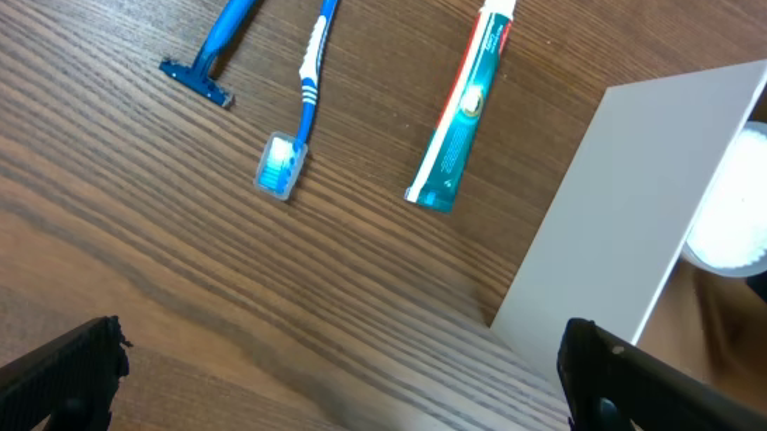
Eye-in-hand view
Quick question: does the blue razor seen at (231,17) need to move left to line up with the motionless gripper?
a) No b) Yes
a)
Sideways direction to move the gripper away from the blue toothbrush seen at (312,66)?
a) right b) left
a)
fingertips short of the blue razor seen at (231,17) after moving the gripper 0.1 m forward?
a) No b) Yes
b)
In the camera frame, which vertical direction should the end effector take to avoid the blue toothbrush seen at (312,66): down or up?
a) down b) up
a)
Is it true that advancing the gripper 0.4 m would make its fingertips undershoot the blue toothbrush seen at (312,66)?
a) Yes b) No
b)
